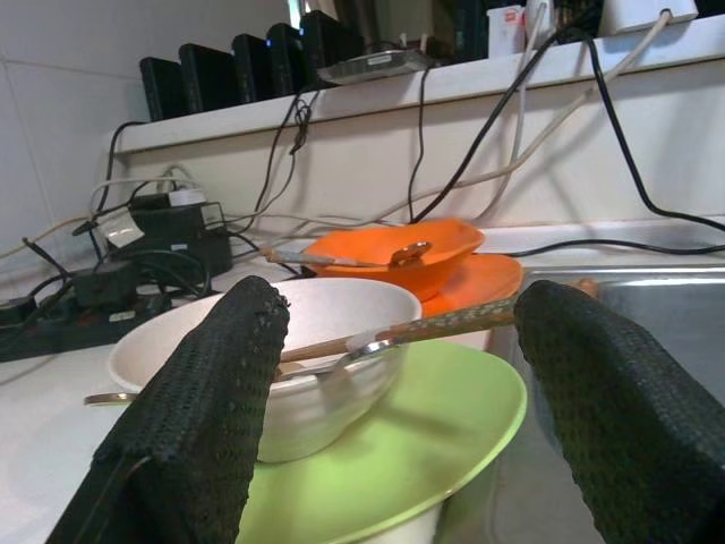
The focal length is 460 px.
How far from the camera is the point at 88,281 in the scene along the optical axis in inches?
17.50

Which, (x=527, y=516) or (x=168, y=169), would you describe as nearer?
(x=527, y=516)

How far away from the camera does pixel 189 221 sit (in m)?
0.64

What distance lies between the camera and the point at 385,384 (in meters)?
0.22

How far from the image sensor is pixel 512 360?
1.043 feet

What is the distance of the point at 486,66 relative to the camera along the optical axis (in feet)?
1.69

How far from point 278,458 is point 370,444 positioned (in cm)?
4.8

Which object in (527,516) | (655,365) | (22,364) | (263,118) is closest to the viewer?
(655,365)

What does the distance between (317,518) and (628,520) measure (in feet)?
0.52

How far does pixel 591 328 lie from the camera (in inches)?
2.95

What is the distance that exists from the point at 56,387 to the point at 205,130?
1.457 feet

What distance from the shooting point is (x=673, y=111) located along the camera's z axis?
490 mm

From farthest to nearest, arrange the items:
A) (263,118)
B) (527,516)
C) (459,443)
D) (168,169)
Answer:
(168,169), (263,118), (459,443), (527,516)

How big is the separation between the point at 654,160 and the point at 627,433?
54.9 centimetres

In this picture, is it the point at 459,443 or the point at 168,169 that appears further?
the point at 168,169

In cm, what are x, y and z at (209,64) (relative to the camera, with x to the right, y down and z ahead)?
(-24.9, -33.1, 72.4)

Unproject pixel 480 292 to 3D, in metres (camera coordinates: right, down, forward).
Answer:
(0.112, 0.021, 0.444)

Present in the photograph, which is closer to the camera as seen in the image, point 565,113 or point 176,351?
point 176,351

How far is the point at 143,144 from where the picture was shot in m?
0.74

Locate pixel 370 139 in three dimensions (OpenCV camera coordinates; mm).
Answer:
(8, -179, 621)

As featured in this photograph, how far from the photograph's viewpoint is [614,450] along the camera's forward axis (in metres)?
0.07

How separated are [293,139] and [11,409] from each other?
46.8cm

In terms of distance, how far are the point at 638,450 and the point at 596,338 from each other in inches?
0.69
